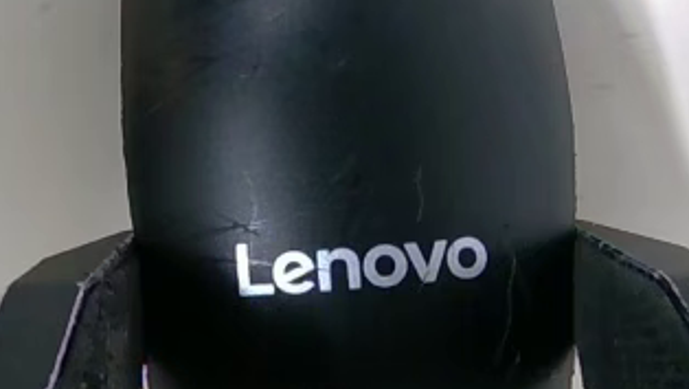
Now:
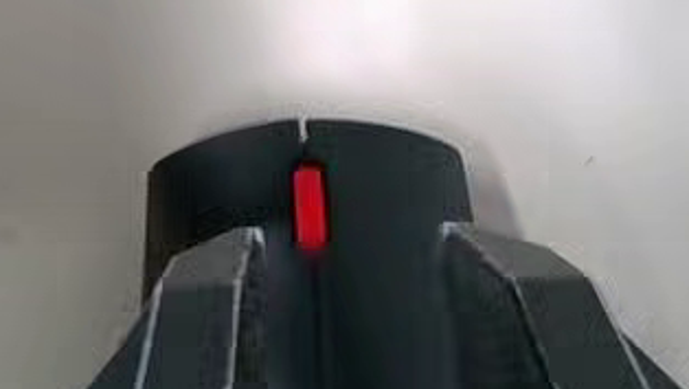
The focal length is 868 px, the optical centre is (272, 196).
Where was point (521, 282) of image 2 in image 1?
on the gripper
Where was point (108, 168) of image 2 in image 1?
out of view
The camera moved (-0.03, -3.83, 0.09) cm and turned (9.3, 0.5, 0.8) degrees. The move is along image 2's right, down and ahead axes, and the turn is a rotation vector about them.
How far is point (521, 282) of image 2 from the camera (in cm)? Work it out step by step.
Same point in image 1: it moves with the camera, so can't triangulate
Estimated depth ≈ 7.5 cm
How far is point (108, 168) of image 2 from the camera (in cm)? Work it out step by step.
Same point in image 1: out of view, so can't triangulate
Estimated depth ≈ 16.8 cm
